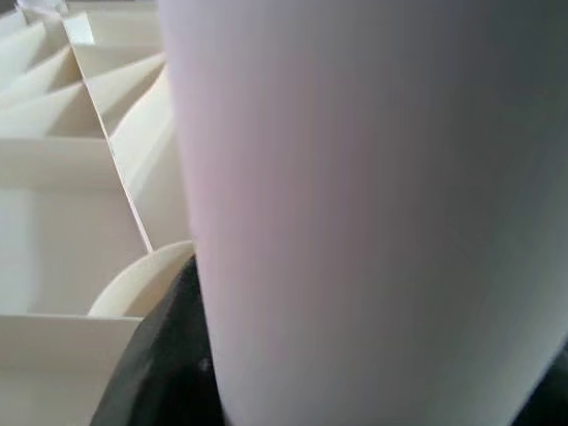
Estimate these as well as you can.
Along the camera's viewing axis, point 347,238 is 4.9 centimetres out.
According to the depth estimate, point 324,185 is 4.6 centimetres from the camera.
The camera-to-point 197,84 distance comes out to 4.8 centimetres.
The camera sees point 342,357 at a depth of 5.9 centimetres.
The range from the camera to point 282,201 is 4.9 centimetres.
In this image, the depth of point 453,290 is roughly 5.1 centimetres.
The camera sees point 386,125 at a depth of 4.1 centimetres.
